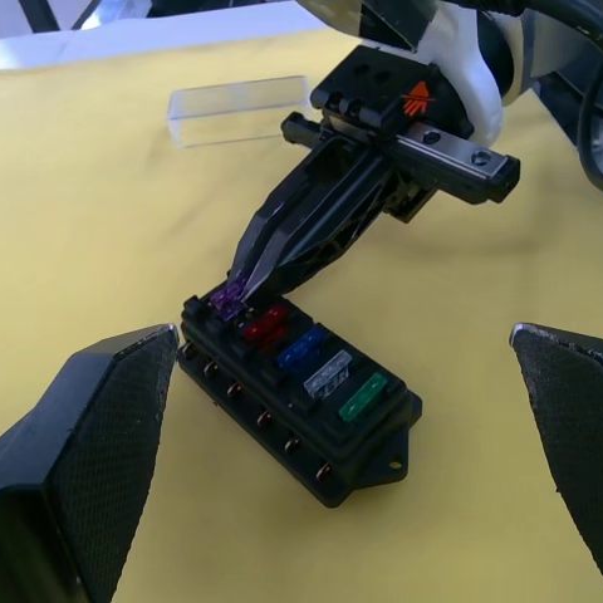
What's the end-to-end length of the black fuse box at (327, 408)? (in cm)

9.9 cm

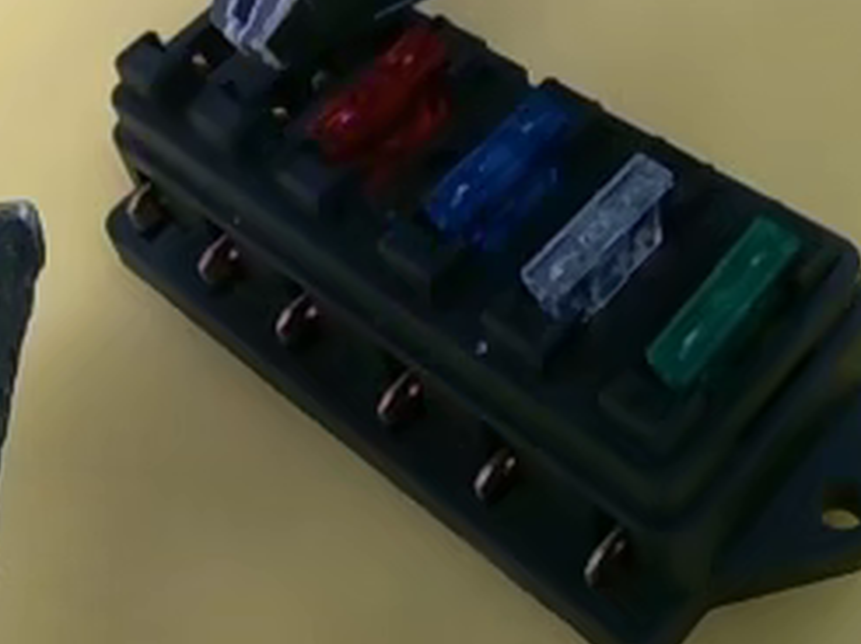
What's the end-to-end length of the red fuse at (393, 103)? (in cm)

1.8 cm

